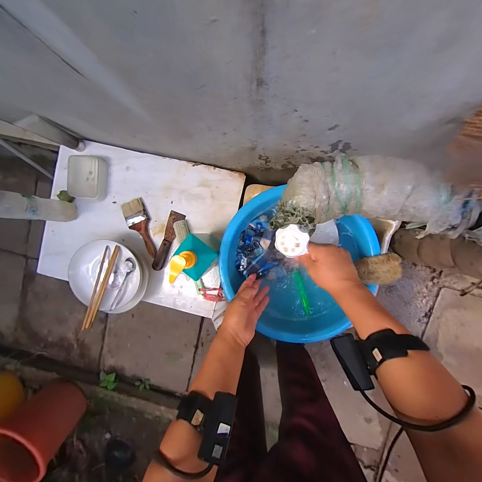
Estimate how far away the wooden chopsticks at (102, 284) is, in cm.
58.2
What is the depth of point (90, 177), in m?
0.623
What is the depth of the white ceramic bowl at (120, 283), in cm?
59.6
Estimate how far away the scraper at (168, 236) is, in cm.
63.7
